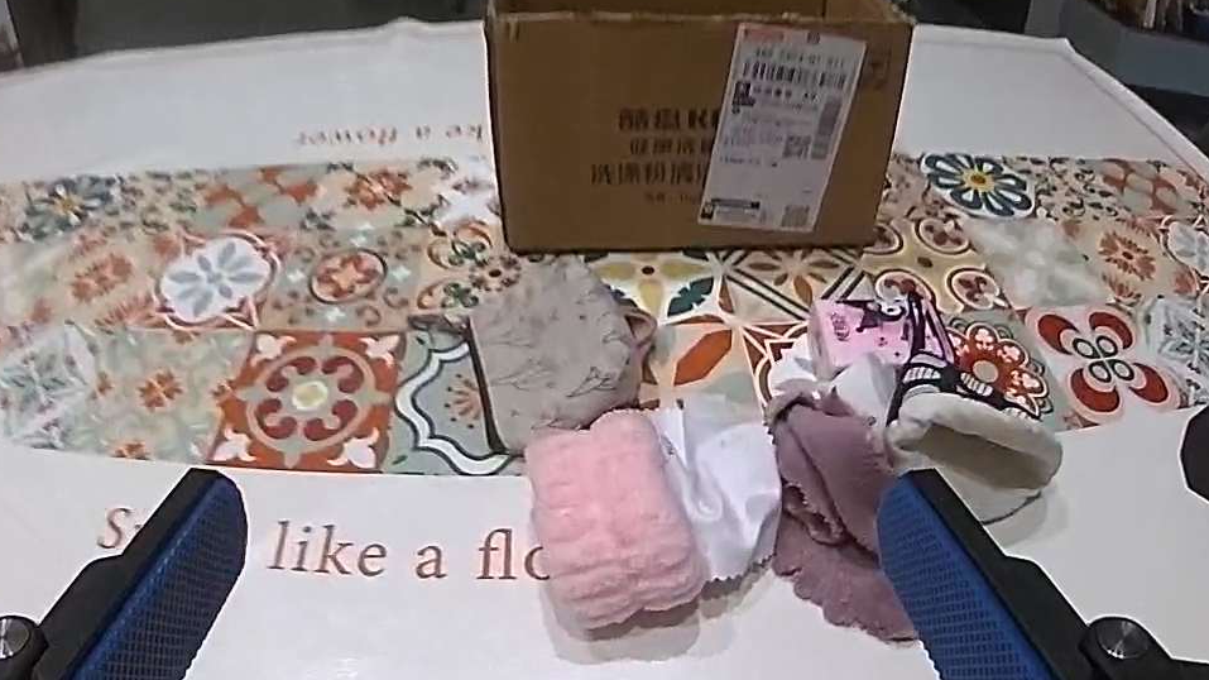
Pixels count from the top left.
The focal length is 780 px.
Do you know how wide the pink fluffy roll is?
50 mm
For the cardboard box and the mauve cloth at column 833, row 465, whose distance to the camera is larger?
The cardboard box
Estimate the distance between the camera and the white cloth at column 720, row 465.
305 mm
